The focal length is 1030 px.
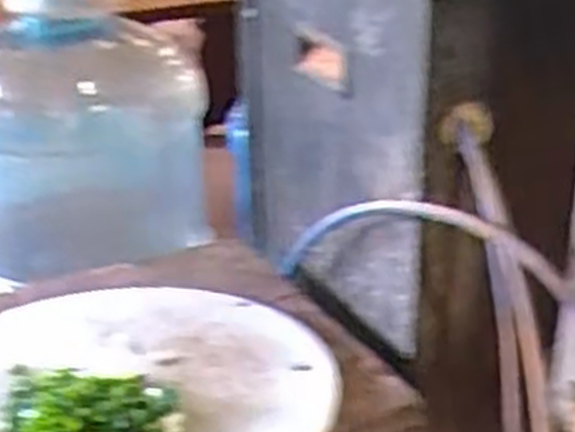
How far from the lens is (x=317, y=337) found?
2.768ft

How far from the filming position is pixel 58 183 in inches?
41.13

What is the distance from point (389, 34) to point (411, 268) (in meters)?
0.182

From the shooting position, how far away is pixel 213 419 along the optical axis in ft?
2.422

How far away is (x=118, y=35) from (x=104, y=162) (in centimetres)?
13.5

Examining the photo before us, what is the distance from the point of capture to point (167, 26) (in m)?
2.205

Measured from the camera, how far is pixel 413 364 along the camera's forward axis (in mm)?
853

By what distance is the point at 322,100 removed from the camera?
934 millimetres

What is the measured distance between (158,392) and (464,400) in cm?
28.2

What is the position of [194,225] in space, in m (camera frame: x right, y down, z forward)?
(-0.095, 0.011, 1.089)

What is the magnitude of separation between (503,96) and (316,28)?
188 millimetres

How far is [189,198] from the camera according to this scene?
3.477ft

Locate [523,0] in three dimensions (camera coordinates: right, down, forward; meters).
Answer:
(0.175, -0.158, 0.773)

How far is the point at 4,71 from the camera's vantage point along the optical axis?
103.9 centimetres

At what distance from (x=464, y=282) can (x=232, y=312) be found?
20.8cm

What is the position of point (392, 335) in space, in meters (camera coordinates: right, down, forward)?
(0.089, 0.101, 0.872)

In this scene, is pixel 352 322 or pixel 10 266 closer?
pixel 352 322

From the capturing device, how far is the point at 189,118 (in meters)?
1.009

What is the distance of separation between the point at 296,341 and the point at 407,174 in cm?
16.3
